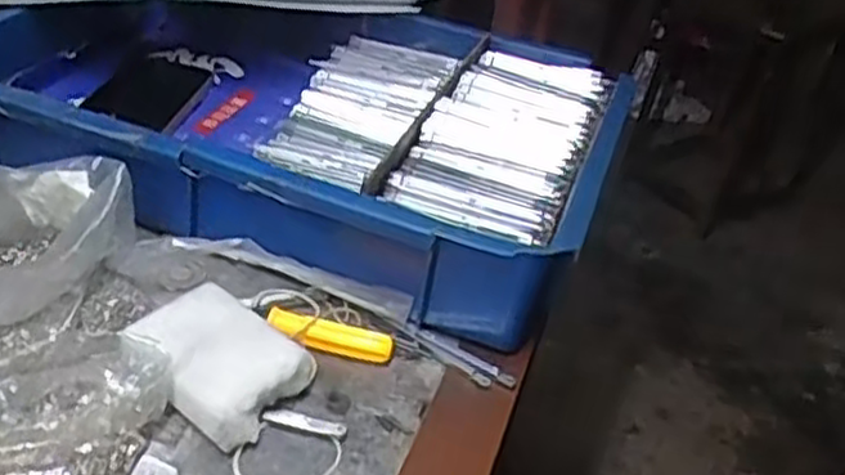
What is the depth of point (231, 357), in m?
0.429
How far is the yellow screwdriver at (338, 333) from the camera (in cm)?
47.5
